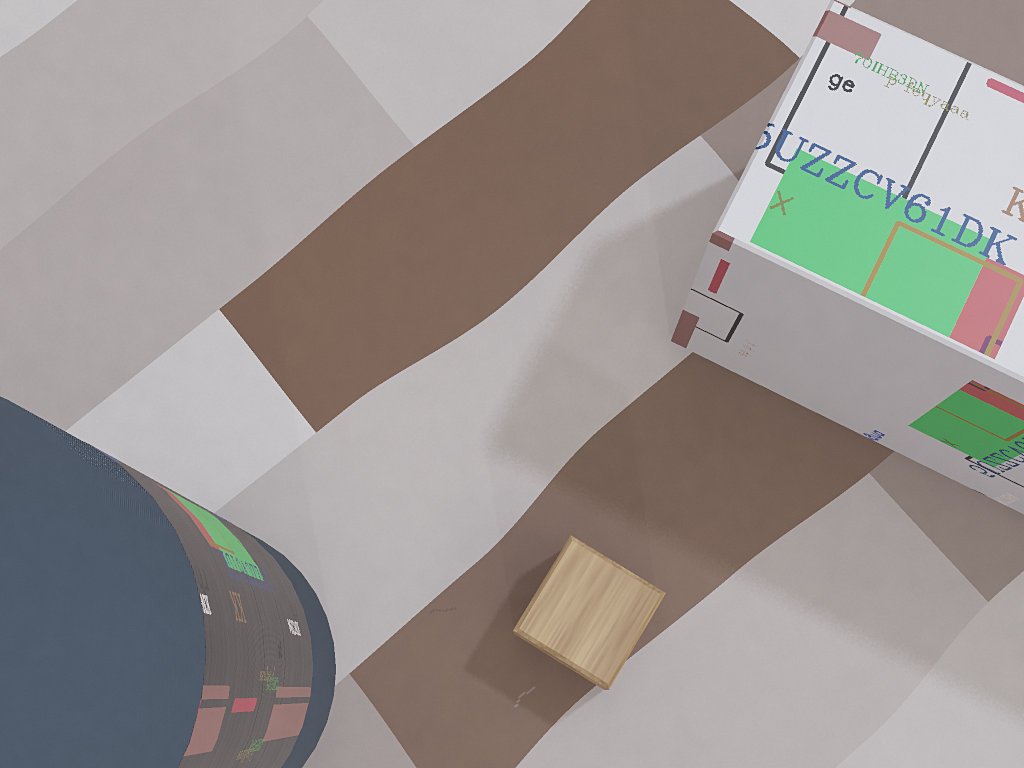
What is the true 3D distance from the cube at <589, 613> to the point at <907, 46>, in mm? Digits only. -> 145
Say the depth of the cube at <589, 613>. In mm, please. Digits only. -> 347
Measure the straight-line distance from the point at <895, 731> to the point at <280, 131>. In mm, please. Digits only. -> 224
